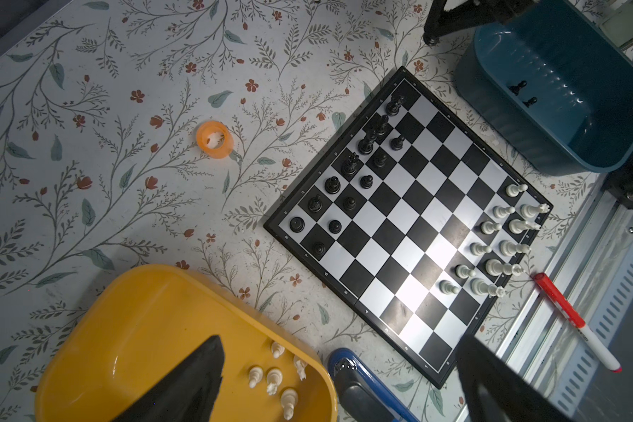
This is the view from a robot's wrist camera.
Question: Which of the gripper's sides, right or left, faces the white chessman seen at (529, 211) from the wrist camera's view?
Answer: right

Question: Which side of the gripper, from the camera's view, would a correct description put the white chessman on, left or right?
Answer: right

